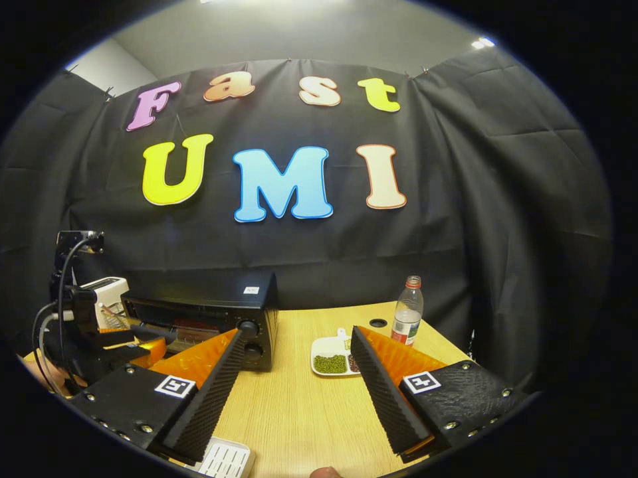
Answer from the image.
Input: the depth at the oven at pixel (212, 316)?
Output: about 12.1 inches
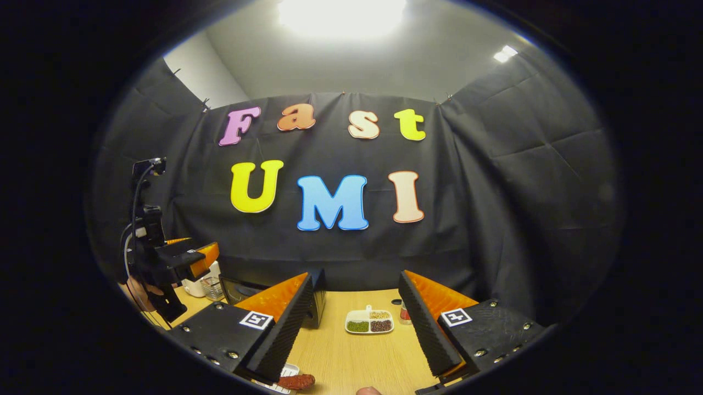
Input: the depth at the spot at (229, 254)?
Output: about 29.4 inches
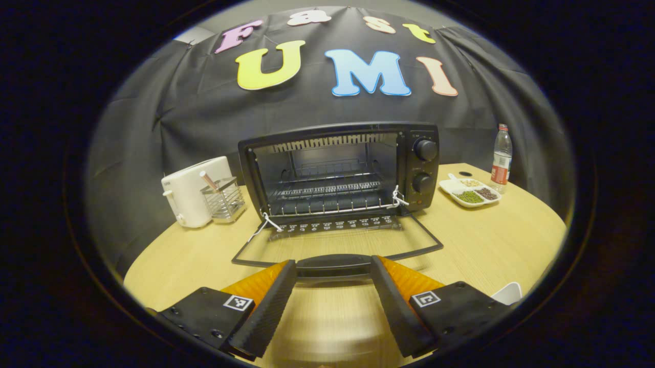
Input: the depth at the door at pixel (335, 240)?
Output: about 11.2 inches
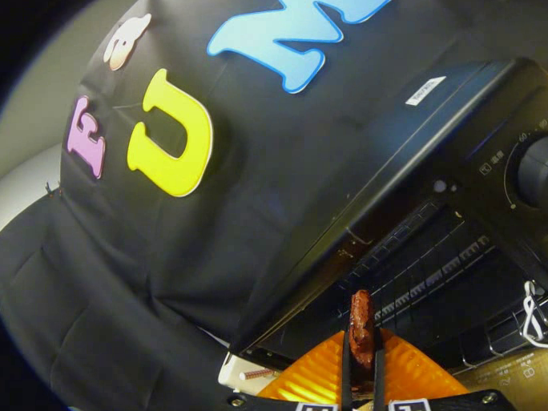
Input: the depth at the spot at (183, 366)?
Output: about 33.5 inches
